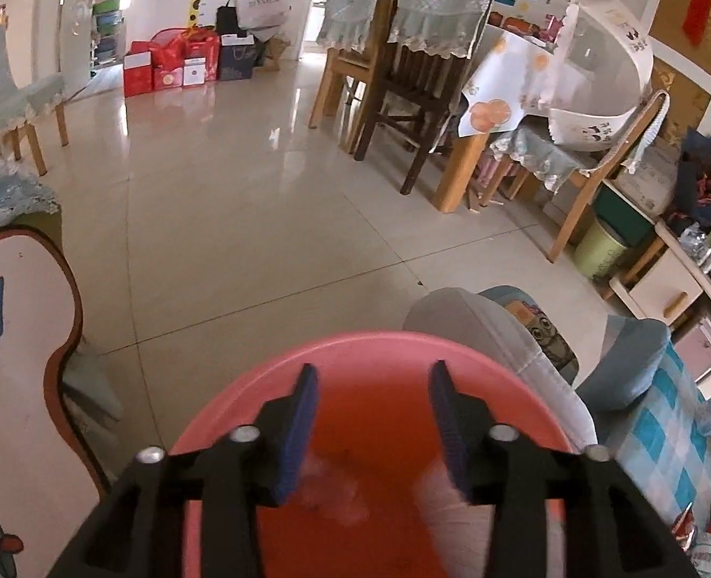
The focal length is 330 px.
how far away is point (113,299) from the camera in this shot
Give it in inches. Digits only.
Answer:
28.8
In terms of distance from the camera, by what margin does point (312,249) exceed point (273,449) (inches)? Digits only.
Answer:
36.6
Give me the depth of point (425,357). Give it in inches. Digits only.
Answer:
7.4
